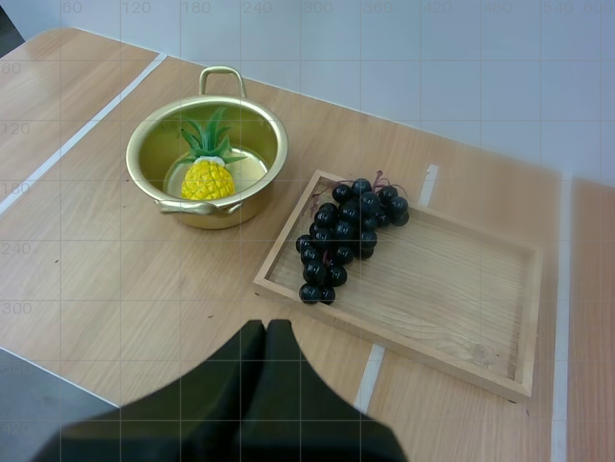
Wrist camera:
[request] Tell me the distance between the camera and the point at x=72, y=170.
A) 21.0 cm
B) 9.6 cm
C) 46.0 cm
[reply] C)
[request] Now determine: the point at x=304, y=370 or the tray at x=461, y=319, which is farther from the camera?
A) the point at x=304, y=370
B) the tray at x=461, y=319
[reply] B)
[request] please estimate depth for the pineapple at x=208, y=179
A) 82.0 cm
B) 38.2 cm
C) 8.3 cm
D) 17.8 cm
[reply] B)
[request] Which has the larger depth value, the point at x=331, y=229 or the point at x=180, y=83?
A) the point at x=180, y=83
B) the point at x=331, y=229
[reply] A)
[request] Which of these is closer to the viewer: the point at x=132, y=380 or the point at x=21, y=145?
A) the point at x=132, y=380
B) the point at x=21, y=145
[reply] A)
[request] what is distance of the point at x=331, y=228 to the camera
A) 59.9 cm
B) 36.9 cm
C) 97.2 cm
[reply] B)
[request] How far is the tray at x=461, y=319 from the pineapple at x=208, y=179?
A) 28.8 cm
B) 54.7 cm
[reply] A)
